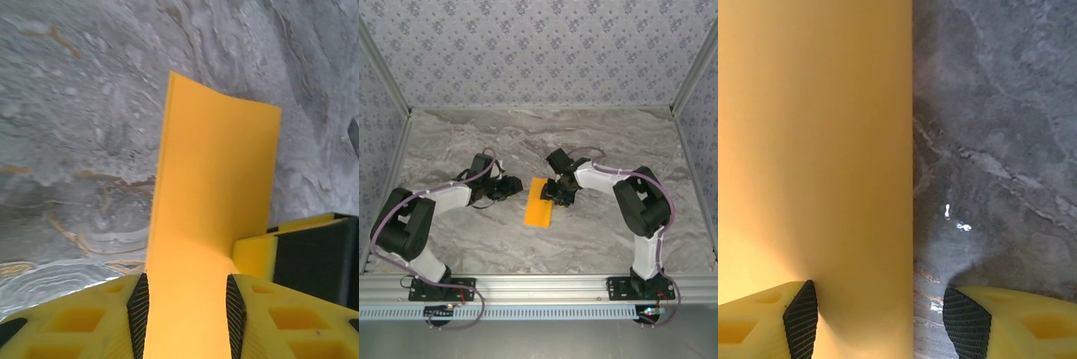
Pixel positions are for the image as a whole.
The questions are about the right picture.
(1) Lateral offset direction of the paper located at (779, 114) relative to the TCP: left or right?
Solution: left
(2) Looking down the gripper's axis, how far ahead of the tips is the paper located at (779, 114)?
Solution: 0.9 cm
